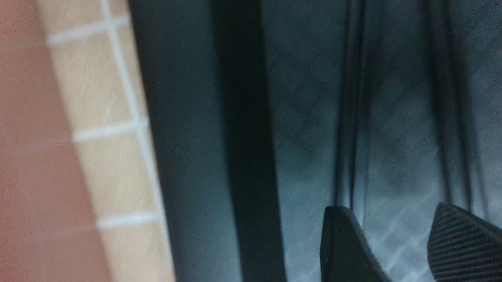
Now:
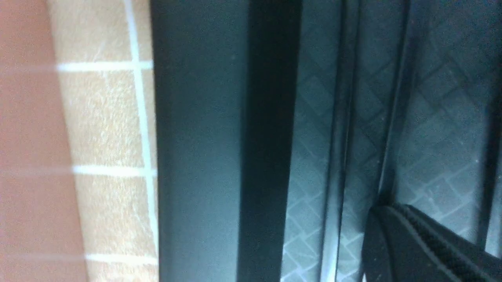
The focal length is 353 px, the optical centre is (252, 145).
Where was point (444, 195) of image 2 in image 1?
[416, 193]
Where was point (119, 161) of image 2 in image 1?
[137, 208]
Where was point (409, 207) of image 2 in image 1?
on the gripper
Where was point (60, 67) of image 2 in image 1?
[78, 138]
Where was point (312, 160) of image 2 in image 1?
[298, 181]
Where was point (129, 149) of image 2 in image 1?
[144, 197]
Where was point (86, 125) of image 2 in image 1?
[105, 182]
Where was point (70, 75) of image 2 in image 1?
[86, 144]
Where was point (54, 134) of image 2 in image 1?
[80, 195]
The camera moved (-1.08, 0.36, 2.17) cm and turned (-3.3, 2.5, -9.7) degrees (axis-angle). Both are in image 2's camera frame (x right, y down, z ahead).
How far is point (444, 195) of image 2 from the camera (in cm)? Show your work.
In image 1: (416, 193)
Lens distortion: small
With the camera's turn undone = (416, 193) rotated by (3.3, -2.5, 9.7) degrees = (388, 197)
Parallax in x = 388 - 444 = -56 px
Pixels from centre = 388 - 252 = 136 px
Depth = (focal length * move right - pixels from centre * move ahead) / parallax = (353 * (-1.08) - 136 * 2.17) / (-56) = (-381.24 - 295.12) / (-56) = -676.36 / (-56) = 12.1 cm
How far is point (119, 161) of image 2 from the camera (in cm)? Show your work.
In image 1: (137, 208)
Lens distortion: small
With the camera's turn undone = (137, 208) rotated by (3.3, -2.5, 9.7) degrees = (113, 166)
Parallax in x = 113 - 119 = -6 px, too small to triangulate
Depth: about 13.8 cm
